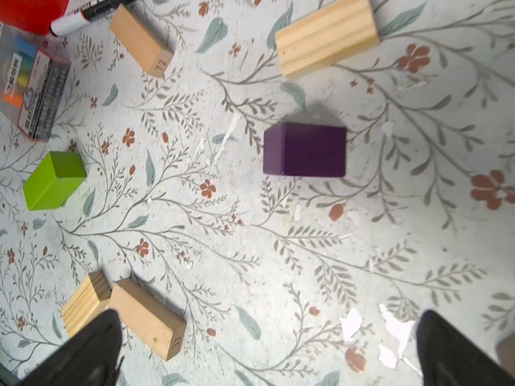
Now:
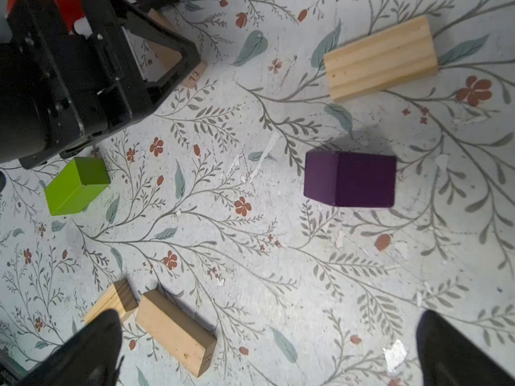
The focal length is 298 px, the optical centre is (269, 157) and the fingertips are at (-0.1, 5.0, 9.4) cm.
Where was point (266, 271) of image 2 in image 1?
[231, 250]
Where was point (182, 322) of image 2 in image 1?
[153, 308]
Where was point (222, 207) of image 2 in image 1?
[189, 191]
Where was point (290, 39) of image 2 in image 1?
[247, 23]
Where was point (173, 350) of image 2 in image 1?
[144, 336]
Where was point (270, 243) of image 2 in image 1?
[233, 222]
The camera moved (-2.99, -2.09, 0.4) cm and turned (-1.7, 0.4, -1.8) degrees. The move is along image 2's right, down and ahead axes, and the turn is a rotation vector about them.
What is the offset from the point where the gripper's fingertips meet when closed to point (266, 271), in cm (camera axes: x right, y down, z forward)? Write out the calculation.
In image 1: (231, 250)
Lens distortion: small
Corrected for the turn = (231, 250) rotated by (1.7, -0.4, 1.8) degrees = (226, 239)
Parallax in x = 226 − 266 = -40 px
Pixels from centre = 226 − 269 = -43 px
Depth = (focal length × move right − pixels from centre × move ahead) ÷ parallax = (298 × (-2.99) − (-43) × 0.4) ÷ (-40) = (-891.02 − (-17.2)) ÷ (-40) = -873.82 ÷ (-40) = 21.8 cm
Right of the camera ≈ -0.2 cm
Down from the camera ≈ 7.9 cm
Offset = (right, down, depth) − fingertips = (-0.2, 7.9, 21.8) − (-0.1, 5.0, 9.4) = (-0.1, 2.9, 12.4) cm
Between the fingers? no
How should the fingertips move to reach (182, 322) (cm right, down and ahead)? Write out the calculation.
In image 1: (153, 308)
Lens distortion: small
Corrected for the turn = (153, 308) rotated by (1.7, -0.4, 1.8) degrees = (148, 294)
Parallax in x = 148 − 182 = -34 px
Pixels from centre = 148 − 269 = -121 px
Depth = (focal length × move right − pixels from centre × move ahead) ÷ parallax = (298 × (-2.99) − (-121) × 0.4) ÷ (-34) = (-891.02 − (-48.4)) ÷ (-34) = -842.62 ÷ (-34) = 24.8 cm
Right of the camera ≈ -7.3 cm
Down from the camera ≈ 12.9 cm
Offset = (right, down, depth) − fingertips = (-7.3, 12.9, 24.8) − (-0.1, 5.0, 9.4) = (-7.2, 7.9, 15.4) cm
Between the fingers? no
